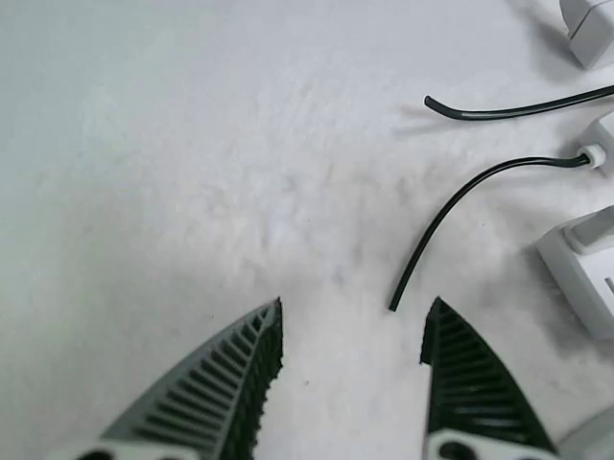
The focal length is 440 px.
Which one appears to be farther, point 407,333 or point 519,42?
point 519,42

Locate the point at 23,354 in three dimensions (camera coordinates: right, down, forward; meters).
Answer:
(-0.113, 0.053, 0.181)

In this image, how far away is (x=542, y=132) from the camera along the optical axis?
7.88 inches

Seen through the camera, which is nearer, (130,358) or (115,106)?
(130,358)

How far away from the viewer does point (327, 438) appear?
16.1cm

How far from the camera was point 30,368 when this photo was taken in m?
0.178

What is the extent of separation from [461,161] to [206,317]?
0.132 m

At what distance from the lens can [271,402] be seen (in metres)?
0.167

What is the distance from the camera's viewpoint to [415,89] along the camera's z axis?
0.694 ft

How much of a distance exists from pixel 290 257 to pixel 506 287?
89mm

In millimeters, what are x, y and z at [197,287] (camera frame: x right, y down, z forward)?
(-43, 26, 185)

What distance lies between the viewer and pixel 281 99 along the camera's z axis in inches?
8.49

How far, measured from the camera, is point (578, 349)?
0.550ft

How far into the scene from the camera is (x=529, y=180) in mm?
192

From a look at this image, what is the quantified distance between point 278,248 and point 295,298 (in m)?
0.023

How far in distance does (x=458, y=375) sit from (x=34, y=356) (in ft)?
0.552

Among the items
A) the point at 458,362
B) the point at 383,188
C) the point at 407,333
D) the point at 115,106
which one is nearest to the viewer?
the point at 458,362

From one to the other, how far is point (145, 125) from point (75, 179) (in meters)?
0.042

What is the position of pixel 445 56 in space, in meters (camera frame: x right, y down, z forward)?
(0.073, -0.083, 0.215)

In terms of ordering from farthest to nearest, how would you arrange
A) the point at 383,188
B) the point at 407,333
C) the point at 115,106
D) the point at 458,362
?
the point at 115,106, the point at 383,188, the point at 407,333, the point at 458,362

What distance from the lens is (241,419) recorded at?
0.281 feet

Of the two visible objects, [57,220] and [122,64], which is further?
[122,64]

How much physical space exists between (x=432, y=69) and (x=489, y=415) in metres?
0.175
